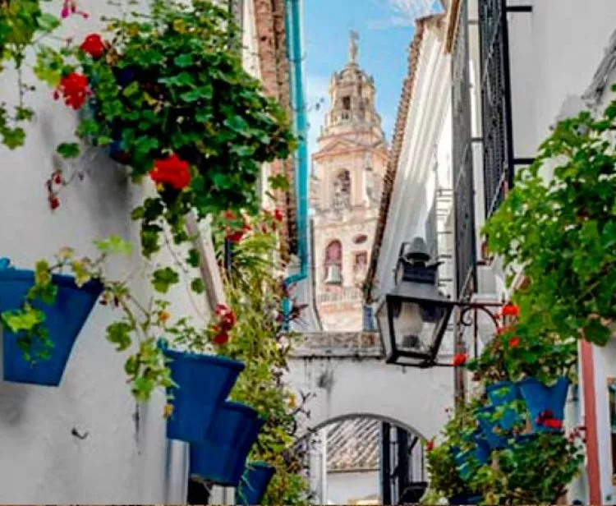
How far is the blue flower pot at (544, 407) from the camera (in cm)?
600.4
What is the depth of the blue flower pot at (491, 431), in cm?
690.6
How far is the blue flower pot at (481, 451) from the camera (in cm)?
734.0
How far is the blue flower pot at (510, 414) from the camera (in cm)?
637.5
